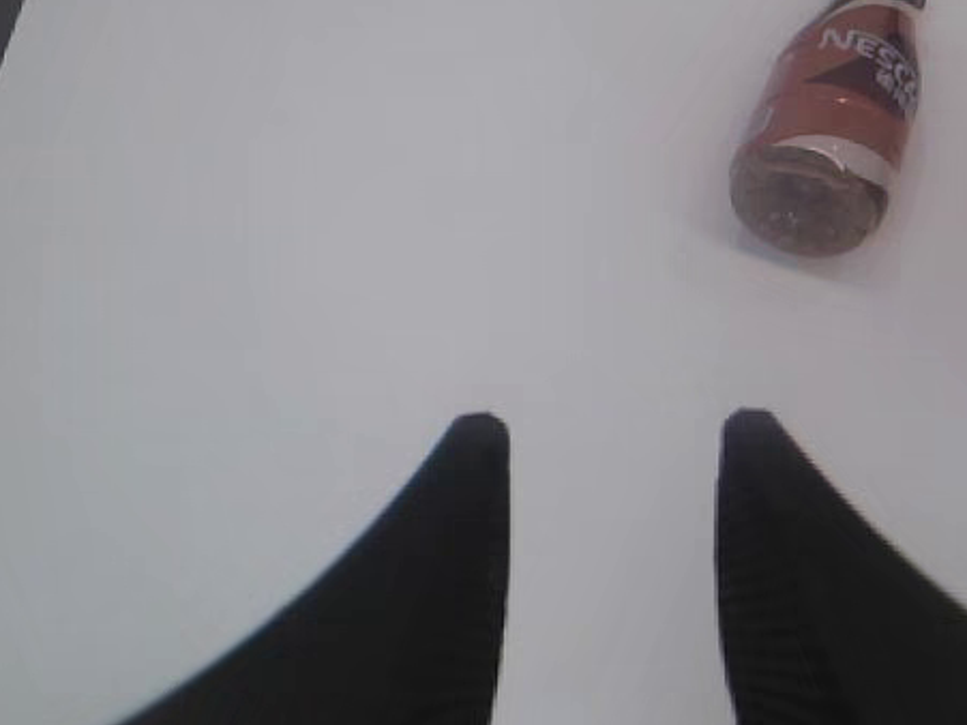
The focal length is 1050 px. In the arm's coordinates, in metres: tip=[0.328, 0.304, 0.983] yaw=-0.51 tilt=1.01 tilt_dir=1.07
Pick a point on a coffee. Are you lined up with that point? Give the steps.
Coffee: pixel (835, 95)
Where the gripper would land, going straight down: below the picture
Offset right in the picture ~ 0.081 m
Offset up in the picture ~ 0.215 m
Picture right, in the arm's axes = (cos(yaw), sin(yaw)) = (cos(-0.51), sin(-0.51)) = (0.873, -0.488)
Picture up, in the arm's axes = (-sin(yaw), cos(yaw)) = (0.488, 0.873)
Move = offset right * picture right + offset up * picture up = 0.081 * (0.873, -0.488) + 0.215 * (0.488, 0.873) = (0.176, 0.148) m
New position = tip + move = (0.328, 0.304) + (0.176, 0.148) = (0.504, 0.452) m
Distance to move = sqrt(0.176**2 + 0.148**2) = 0.230 m
Lined up (within 0.02 m)? 0.230 >= 0.02, so no
